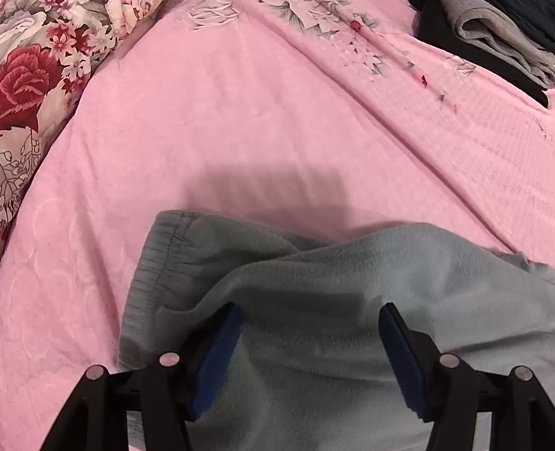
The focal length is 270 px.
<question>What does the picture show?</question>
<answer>A two-fingered black gripper is positioned over a grey garment lying on a pink floral sheet.</answer>
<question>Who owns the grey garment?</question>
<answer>The photo can't tell us who owns it.</answer>
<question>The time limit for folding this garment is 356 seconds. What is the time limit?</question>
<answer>356 seconds</answer>
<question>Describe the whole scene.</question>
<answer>A grey piece of clothing lies on pink fabric printed with flowers, with two dark gripper fingers at the bottom of the view. A fabric with red flowers is at the upper left, and some dark and grey folded cloth sits at the upper right.</answer>
<question>distance from the surface at (375,190) to the surface at (156,334) in m? Number only.</question>
<answer>0.149</answer>
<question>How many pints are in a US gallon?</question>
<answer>There are 8 US pints in a US gallon.</answer>
<question>Report the depth difference of the surface at (409,101) with respect to the surface at (217,352). In m, please. Number only.</question>
<answer>0.115</answer>
